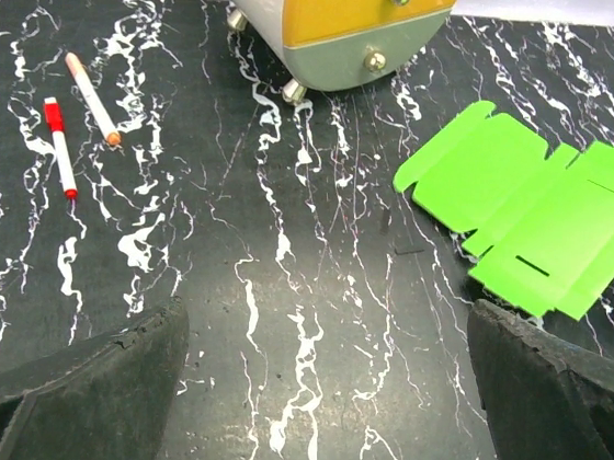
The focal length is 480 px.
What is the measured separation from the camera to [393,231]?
1.511 ft

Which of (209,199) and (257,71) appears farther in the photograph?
(257,71)

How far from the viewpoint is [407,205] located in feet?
1.58

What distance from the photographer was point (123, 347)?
10.3 centimetres

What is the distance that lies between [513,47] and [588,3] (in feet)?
0.60

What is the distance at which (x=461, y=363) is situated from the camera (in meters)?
0.40

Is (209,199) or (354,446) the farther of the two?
(209,199)

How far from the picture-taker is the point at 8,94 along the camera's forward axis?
471mm

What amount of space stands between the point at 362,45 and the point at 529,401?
0.44 meters

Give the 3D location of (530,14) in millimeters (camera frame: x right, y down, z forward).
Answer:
(340, -328, 708)

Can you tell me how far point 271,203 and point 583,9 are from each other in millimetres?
628

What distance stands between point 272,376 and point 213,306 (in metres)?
0.07

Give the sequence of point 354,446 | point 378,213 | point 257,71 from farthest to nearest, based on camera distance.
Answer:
point 257,71 → point 378,213 → point 354,446

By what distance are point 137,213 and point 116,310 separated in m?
0.09

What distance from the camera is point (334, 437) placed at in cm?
35.2

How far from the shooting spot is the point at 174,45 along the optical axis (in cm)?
54.5

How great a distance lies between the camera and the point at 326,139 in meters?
0.51

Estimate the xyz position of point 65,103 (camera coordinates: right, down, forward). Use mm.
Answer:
(-234, -123, 476)

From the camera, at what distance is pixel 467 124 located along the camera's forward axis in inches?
21.25

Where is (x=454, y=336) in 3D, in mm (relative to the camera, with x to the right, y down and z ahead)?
(131, 95, 411)

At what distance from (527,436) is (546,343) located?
0.84 inches

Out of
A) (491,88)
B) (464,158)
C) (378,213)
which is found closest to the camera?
(378,213)
